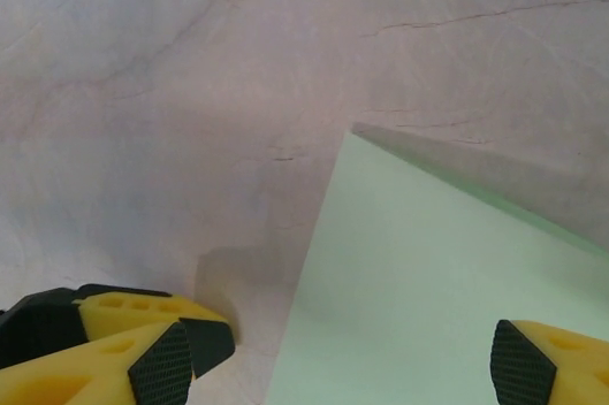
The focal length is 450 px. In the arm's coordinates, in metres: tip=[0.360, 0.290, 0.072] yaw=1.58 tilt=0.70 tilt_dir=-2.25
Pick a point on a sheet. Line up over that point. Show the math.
Sheet: pixel (431, 299)
Spot straight below the gripper: (442, 278)
Gap right in the image ≈ -0.004 m
Gap up in the image ≈ -0.008 m
Image right, in the arm's axes = (cos(yaw), sin(yaw)) = (cos(1.58), sin(1.58)) = (-0.009, 1.000)
Image up, in the arm's axes = (-sin(yaw), cos(yaw)) = (-1.000, -0.009)
Move = gap right * image right + gap up * image up = -0.004 * (-0.009, 1.000) + (-0.008) * (-1.000, -0.009) = (0.008, -0.004) m
Goal = tip + move = (0.360, 0.290) + (0.008, -0.004) = (0.368, 0.286) m
Length of the move = sqrt(0.008^2 + (-0.004)^2) = 0.009 m
Lined up before the move (within 0.02 m)? 0.009 < 0.02, so yes
